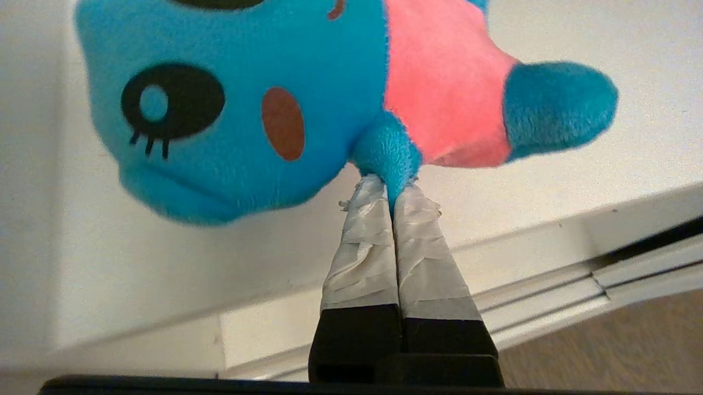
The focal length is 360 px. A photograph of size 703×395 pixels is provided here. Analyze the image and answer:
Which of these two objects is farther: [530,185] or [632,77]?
[632,77]

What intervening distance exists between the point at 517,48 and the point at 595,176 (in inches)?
5.40

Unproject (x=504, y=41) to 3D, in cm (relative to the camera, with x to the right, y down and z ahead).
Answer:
(13.6, -14.3, 31.6)

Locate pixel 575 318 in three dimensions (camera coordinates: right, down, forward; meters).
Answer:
(0.461, 0.242, 0.728)

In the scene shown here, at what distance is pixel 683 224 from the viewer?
0.618m

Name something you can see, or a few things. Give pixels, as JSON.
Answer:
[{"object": "blue plush toy", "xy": [247, 109]}]

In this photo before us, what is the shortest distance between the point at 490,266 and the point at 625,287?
0.903ft

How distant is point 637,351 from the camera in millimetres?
786

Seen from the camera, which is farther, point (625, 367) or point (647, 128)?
point (625, 367)

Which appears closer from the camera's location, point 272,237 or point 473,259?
point 272,237

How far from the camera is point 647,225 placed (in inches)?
26.74

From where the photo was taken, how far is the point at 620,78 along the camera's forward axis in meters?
0.307

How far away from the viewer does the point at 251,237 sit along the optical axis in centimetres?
19.5

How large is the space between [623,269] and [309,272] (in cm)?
77.6

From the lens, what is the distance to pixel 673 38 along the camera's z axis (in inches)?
13.63

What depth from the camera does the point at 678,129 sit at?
281 millimetres

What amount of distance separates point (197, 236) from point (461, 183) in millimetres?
160

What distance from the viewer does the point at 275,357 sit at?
0.619 meters
